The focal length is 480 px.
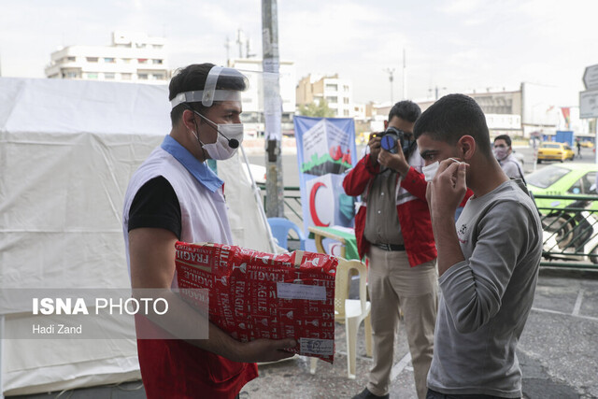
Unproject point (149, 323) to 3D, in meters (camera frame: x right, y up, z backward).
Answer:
(-0.50, -0.42, -1.60)

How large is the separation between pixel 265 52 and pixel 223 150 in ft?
13.2

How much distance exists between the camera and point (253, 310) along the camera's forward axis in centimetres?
140

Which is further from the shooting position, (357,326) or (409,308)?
(357,326)

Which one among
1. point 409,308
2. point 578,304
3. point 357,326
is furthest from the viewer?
point 578,304

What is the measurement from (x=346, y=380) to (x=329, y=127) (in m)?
3.79

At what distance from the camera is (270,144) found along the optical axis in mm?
5684

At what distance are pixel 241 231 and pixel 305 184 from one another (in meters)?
2.33

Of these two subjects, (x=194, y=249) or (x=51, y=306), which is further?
(x=51, y=306)

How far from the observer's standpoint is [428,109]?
5.48 feet

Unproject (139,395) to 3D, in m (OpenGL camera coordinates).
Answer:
(-1.19, -1.47, -3.58)

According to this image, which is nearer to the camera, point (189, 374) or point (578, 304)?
point (189, 374)

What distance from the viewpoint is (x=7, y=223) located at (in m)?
3.54

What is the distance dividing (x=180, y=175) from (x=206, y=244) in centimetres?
34

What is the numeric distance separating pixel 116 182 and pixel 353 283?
3.68m

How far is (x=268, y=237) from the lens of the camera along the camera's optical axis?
173 inches

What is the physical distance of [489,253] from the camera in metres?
1.43

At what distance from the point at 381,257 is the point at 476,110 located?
1768 millimetres

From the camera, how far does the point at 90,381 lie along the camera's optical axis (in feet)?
12.1

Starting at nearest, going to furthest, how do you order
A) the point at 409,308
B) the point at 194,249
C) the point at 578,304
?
the point at 194,249 → the point at 409,308 → the point at 578,304

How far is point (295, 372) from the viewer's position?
3.95m

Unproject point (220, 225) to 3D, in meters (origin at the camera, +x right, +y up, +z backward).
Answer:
(-0.29, -0.10, -1.79)

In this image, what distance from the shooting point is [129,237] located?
4.75 feet
